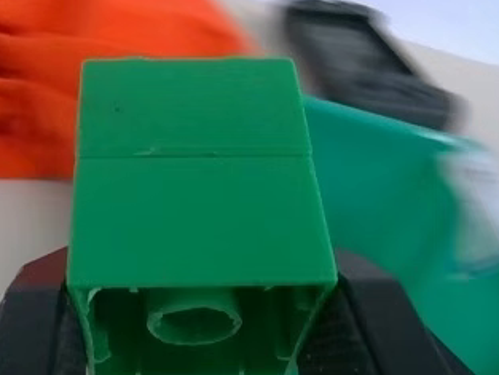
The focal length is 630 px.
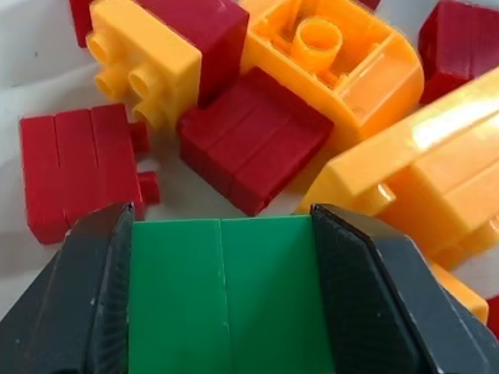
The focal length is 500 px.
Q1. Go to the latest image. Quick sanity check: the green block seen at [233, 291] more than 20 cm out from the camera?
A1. No

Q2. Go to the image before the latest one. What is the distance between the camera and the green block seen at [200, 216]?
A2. 8.2 cm

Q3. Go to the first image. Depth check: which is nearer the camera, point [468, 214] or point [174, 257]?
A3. Point [174, 257]

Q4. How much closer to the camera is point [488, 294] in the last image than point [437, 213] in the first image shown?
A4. 16.8 cm

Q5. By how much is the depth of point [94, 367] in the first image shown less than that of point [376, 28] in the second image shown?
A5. 5.1 cm

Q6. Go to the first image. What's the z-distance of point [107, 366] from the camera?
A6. 8.8 cm

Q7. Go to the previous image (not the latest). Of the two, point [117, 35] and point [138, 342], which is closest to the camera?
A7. Point [138, 342]

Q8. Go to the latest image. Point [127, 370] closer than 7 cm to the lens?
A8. No

